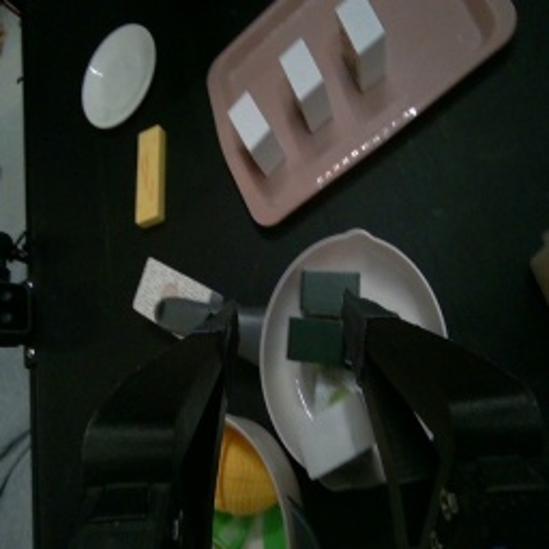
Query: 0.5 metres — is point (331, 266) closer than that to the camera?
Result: Yes.
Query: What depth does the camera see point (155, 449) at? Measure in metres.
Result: ~0.057 metres.
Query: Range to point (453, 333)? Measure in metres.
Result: ~0.272 metres.
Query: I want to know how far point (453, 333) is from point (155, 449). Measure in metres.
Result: ~0.272 metres.
